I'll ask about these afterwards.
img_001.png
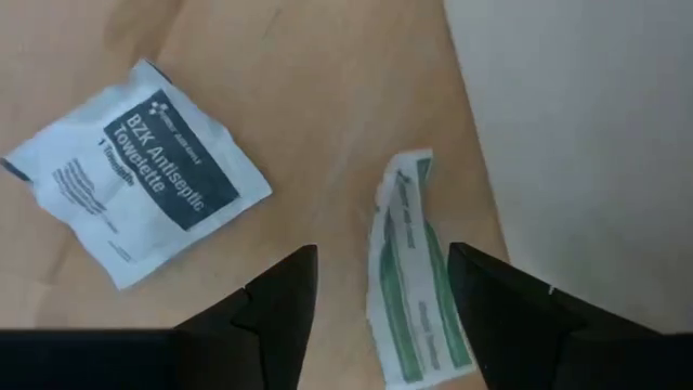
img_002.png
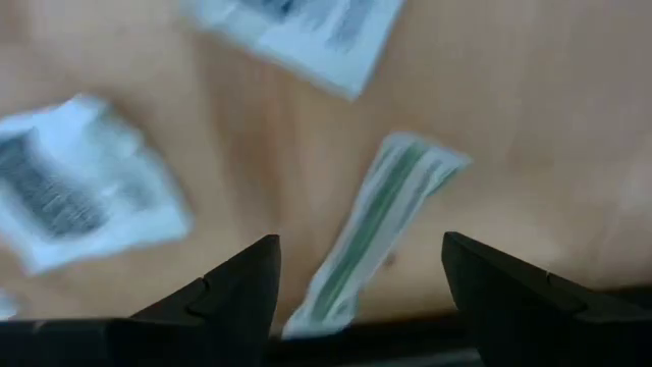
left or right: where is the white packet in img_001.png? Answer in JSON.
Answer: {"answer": "left"}
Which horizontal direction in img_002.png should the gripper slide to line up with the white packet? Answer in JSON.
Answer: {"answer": "left"}
